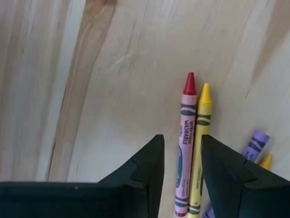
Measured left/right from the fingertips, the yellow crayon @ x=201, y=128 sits 0.010m to the right.
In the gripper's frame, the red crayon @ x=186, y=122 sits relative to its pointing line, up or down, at 0.011m up.
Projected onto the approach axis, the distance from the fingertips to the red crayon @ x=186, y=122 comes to 0.007m.
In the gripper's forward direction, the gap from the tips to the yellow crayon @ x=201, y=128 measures 0.007m.
